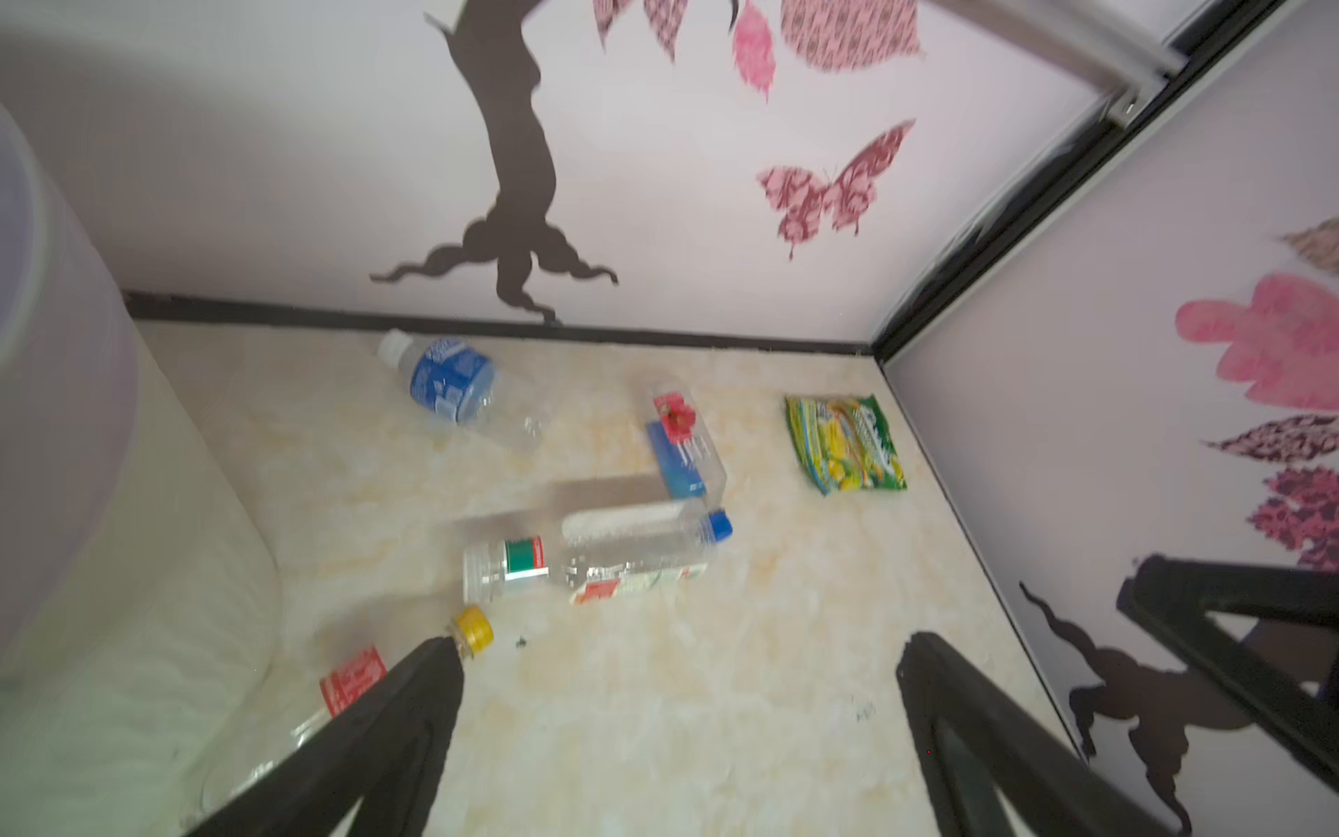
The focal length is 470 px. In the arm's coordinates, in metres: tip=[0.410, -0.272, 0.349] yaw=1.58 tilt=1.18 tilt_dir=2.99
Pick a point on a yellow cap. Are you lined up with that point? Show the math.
Yellow cap: pixel (471, 623)
Spot straight below the gripper: (509, 768)
Offset right in the picture ≈ -0.045 m
Offset up in the picture ≈ 0.075 m
Picture right, in the arm's axes = (cos(yaw), sin(yaw)) = (cos(1.58), sin(1.58)) = (-0.009, 1.000)
Picture up, in the arm's axes = (-sin(yaw), cos(yaw)) = (-1.000, -0.009)
Move = offset right × picture right + offset up × picture up = -0.045 × (-0.009, 1.000) + 0.075 × (-1.000, -0.009) = (-0.075, -0.046) m
New position = tip + move = (0.410, -0.272) + (-0.075, -0.046) = (0.335, -0.318) m
Length of the move = √((-0.075)² + (-0.046)²) = 0.088 m
Lined up (within 0.02 m)? 0.088 ≥ 0.02, so no
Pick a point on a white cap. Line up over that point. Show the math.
White cap: pixel (397, 341)
Spot straight below the gripper: (509, 768)
Offset right in the picture ≈ -0.161 m
Offset up in the picture ≈ 0.282 m
Picture right, in the arm's axes = (cos(yaw), sin(yaw)) = (cos(1.58), sin(1.58)) = (-0.009, 1.000)
Picture up, in the arm's axes = (-sin(yaw), cos(yaw)) = (-1.000, -0.009)
Move = offset right × picture right + offset up × picture up = -0.161 × (-0.009, 1.000) + 0.282 × (-1.000, -0.009) = (-0.281, -0.164) m
New position = tip + move = (0.410, -0.272) + (-0.281, -0.164) = (0.129, -0.436) m
Length of the move = √((-0.281)² + (-0.164)²) = 0.325 m
Lined up before the move (within 0.02 m)? 0.325 ≥ 0.02, so no
